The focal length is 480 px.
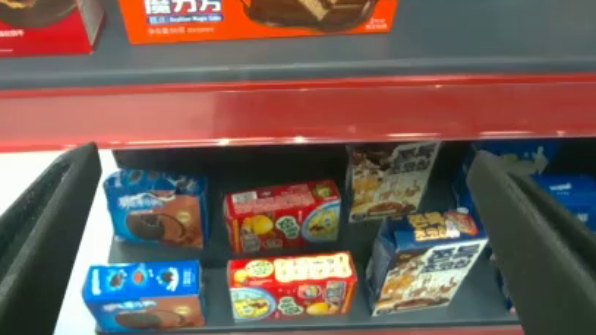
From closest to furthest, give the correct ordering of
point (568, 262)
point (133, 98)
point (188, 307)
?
1. point (568, 262)
2. point (133, 98)
3. point (188, 307)

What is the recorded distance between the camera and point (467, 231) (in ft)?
1.733

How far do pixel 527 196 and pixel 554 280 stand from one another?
2.3cm

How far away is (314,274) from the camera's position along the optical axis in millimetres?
557

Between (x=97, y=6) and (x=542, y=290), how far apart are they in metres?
0.286

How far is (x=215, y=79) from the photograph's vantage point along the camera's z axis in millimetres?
285

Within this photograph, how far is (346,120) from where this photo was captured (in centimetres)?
29.7

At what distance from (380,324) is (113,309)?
319 millimetres

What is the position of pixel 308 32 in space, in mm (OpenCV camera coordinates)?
(6, -83, 306)

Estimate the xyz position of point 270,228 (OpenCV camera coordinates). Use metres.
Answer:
(-0.035, 0.078, 0.620)

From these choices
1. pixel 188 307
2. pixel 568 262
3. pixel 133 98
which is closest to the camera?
pixel 568 262

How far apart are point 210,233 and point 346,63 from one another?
416 mm

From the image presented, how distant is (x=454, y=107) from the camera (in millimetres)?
304

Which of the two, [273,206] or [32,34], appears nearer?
[32,34]

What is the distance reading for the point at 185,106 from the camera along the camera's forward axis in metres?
0.282

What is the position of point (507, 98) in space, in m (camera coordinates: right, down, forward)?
(0.123, -0.040, 0.304)

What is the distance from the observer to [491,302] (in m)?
0.627

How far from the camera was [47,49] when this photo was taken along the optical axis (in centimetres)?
28.6

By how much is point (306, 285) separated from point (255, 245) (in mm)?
107

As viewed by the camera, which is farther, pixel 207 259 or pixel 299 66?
pixel 207 259

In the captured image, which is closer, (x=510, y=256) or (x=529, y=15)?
(x=510, y=256)

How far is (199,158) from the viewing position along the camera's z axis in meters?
0.650
